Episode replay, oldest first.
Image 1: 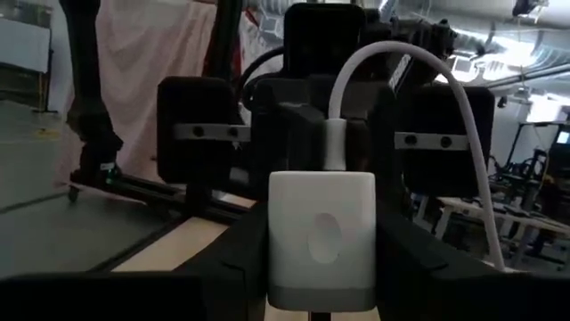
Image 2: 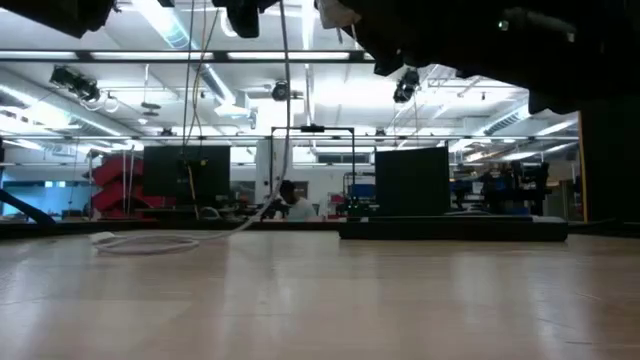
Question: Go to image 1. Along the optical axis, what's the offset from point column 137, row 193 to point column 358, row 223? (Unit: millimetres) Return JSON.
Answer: {"estimate_mm": -520}

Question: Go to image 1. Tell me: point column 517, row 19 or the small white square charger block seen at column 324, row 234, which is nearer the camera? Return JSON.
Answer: {"estimate": "small white square charger block seen at column 324, row 234"}

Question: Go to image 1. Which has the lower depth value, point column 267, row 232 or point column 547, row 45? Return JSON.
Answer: {"estimate": "point column 267, row 232"}

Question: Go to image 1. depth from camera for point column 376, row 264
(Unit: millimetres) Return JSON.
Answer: {"estimate_mm": 84}

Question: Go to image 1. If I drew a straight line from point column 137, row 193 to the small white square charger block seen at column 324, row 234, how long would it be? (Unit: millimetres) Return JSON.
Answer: {"estimate_mm": 616}

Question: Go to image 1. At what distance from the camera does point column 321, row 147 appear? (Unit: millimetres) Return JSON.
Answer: {"estimate_mm": 100}

